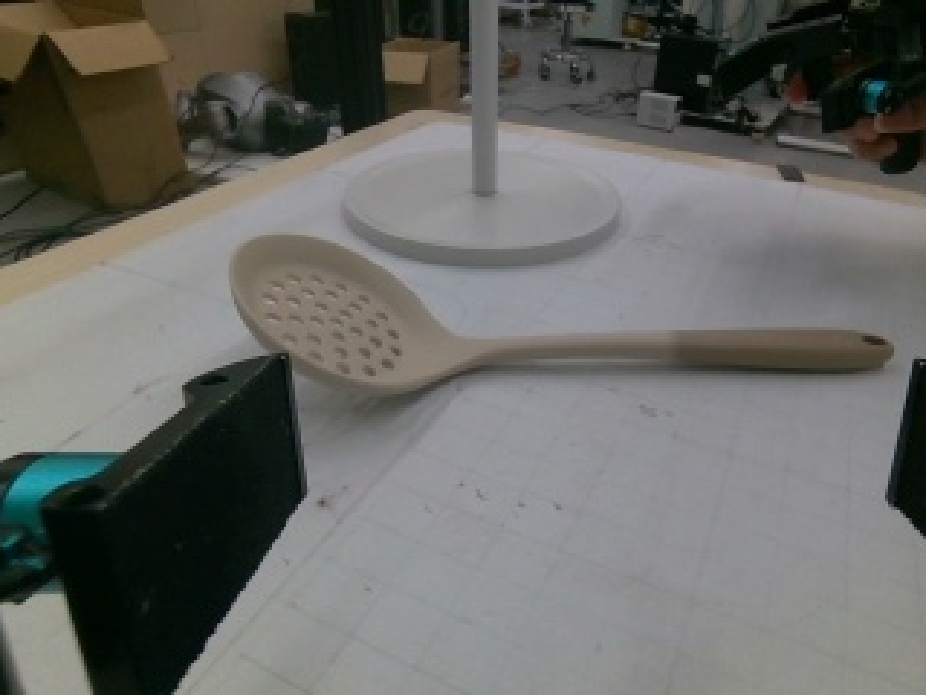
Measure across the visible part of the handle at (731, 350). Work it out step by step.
True size ≈ 21.5 cm
Edges: (478, 350), (892, 350)
Size in the image = 892 - 478 = 414 px
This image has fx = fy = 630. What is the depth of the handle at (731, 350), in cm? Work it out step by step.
Distance = focal length · true size / size in the image = 630 · 21.5 / 414 = 32.7 cm
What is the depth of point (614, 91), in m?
3.692
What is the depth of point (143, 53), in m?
1.785
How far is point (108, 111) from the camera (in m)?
1.827
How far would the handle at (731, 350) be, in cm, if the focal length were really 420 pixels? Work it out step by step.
Distance = focal length · true size / size in the image = 420 · 21.5 / 414 = 21.8 cm
